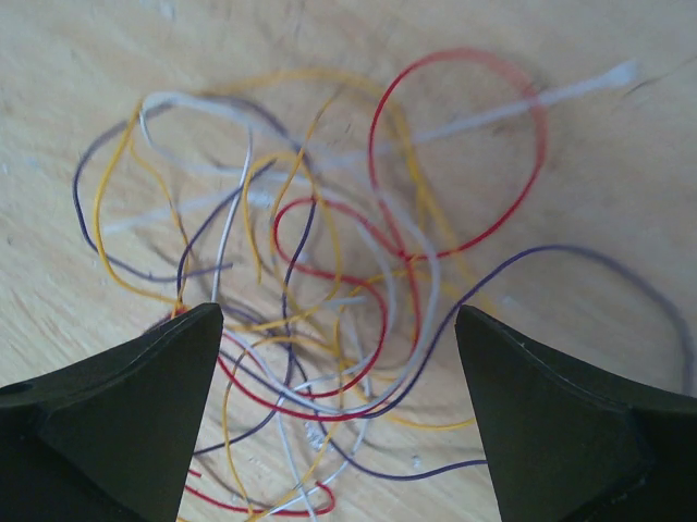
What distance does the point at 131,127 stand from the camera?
0.219 metres

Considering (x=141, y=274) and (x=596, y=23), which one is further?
(x=141, y=274)

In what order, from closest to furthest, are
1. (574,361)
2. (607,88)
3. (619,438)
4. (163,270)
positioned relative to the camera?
(619,438)
(574,361)
(607,88)
(163,270)

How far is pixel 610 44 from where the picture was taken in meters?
0.175

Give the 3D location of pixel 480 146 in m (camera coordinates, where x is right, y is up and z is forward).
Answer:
(0.064, 0.049, 0.186)

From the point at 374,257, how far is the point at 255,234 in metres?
0.058

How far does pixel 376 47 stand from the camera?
19.4 cm

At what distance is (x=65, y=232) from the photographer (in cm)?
22.6

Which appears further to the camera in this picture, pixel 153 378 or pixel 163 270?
pixel 163 270

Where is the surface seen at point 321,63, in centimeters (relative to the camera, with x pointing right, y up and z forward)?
(-0.7, 9.0, 19.9)

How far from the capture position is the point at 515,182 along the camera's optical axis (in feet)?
0.600

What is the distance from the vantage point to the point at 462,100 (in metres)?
0.187

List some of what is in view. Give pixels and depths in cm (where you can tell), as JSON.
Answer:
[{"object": "thin whitish plastic strip", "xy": [566, 92], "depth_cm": 17.9}, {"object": "wires", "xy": [327, 272]}]

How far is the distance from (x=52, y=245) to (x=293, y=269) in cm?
13.3

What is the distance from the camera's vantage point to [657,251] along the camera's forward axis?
17.2cm

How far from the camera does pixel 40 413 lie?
0.204ft

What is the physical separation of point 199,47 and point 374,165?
4.16 inches
